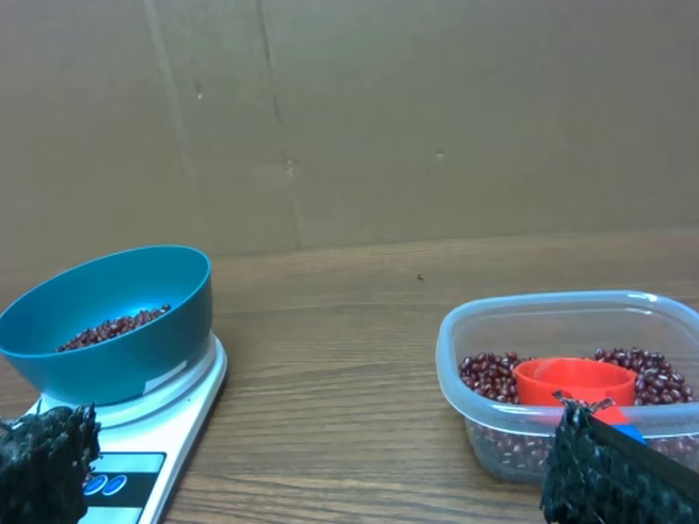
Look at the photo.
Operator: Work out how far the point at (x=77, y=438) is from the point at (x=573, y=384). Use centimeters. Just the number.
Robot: 27.8
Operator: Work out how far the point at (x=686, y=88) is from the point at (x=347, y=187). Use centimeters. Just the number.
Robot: 38.4
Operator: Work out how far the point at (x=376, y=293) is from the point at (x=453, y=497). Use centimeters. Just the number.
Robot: 26.0
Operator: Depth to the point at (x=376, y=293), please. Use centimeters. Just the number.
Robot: 52.0
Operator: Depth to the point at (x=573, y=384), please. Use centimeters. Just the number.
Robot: 28.9
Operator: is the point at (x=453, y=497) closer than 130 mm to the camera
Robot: no
